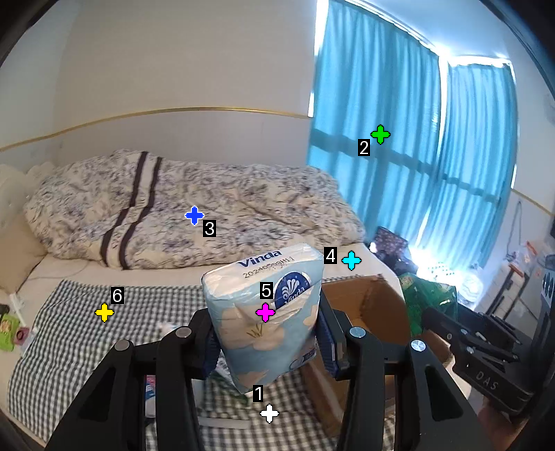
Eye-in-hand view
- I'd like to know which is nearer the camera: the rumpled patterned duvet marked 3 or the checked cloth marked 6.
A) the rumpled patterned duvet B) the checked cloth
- B
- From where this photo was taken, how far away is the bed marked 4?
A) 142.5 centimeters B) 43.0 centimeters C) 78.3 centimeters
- C
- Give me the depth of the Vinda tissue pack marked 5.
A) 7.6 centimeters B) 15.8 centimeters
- A
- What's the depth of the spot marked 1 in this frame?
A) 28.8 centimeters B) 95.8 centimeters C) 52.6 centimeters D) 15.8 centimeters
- A
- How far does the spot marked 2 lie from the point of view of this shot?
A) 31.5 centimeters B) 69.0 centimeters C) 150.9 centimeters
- C
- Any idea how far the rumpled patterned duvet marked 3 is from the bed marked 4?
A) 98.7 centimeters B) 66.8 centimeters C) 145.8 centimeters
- B
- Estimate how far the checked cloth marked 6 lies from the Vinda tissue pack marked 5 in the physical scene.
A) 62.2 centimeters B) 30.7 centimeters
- A
